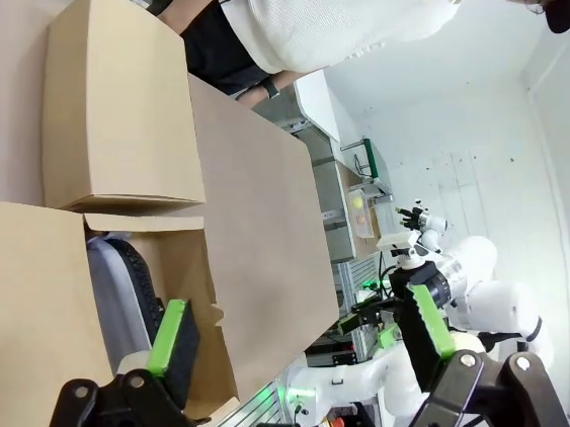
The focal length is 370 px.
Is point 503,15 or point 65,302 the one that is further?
point 503,15

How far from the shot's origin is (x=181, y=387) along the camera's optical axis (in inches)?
4.27

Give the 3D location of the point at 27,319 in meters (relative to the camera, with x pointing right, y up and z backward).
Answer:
(-0.157, -0.065, -0.180)

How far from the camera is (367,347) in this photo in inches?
82.25

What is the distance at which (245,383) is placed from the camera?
589mm

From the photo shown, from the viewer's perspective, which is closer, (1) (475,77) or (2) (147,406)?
(2) (147,406)

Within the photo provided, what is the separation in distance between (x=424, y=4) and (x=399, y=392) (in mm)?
929

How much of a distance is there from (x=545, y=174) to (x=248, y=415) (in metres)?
3.44

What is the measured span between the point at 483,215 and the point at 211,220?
10.530 ft

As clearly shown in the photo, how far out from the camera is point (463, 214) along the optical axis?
3.20 meters

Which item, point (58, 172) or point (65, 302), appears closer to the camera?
point (65, 302)

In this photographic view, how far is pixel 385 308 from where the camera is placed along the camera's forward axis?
559 mm

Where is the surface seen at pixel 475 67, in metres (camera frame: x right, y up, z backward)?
(1.719, 1.310, -2.823)

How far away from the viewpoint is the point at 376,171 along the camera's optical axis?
6.905 ft

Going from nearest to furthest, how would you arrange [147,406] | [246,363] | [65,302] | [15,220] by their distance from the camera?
[147,406]
[15,220]
[65,302]
[246,363]

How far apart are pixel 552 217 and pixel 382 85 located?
2057 mm

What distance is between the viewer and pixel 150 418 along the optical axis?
0.08 metres

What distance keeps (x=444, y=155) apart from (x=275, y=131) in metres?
2.80

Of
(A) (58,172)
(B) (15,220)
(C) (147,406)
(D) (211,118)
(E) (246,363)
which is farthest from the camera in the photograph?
(D) (211,118)

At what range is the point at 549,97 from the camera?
2.66 metres

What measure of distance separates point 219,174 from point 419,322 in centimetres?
58.8

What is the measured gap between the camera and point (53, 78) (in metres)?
0.32

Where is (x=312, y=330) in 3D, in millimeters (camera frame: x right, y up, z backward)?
(71, -304, -921)
